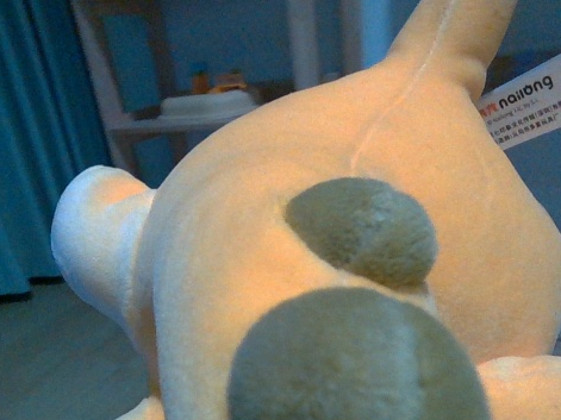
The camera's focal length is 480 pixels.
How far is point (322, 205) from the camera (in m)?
0.070
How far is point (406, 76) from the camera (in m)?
0.132
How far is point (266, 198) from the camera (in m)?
0.076
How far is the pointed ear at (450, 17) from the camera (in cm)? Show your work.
Physical span ≈ 2.6 cm
Endpoints: (420, 2), (499, 41)
Apparent span = √((499 - 420)² + (41 - 2)²) = 88 px
Depth = focal length × physical span / apparent span = 480 × 2.6 / 88 = 14.2 cm
